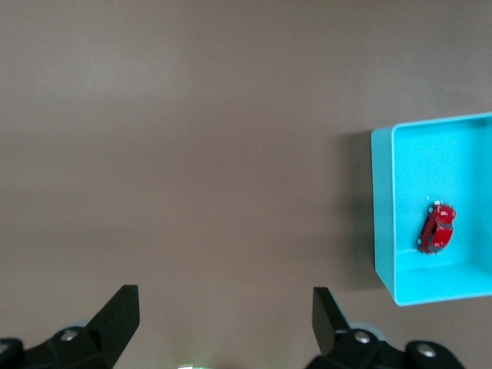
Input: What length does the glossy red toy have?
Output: 4.0 in.
